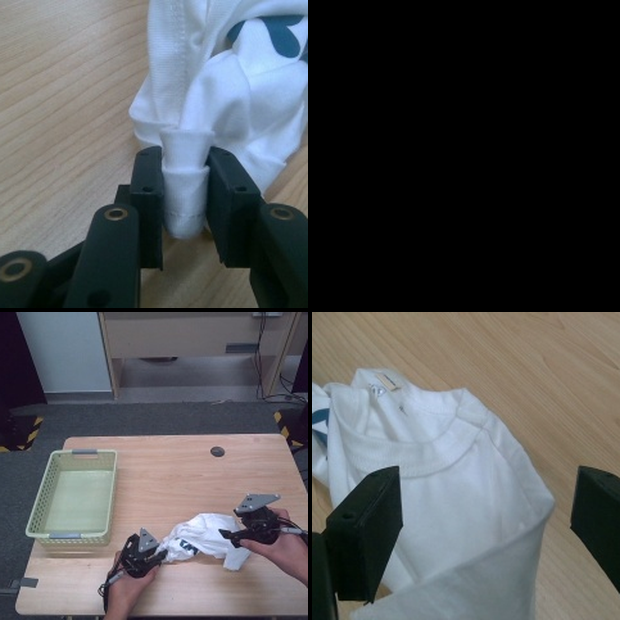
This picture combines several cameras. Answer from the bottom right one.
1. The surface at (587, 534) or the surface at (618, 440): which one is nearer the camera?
the surface at (587, 534)
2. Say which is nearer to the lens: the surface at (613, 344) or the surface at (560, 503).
the surface at (560, 503)
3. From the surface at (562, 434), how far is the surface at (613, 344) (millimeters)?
about 133 millimeters
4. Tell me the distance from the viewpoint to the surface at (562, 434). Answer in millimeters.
about 237 millimeters
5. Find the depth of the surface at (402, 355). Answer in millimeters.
about 264 millimeters
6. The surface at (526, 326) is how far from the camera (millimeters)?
about 292 millimeters
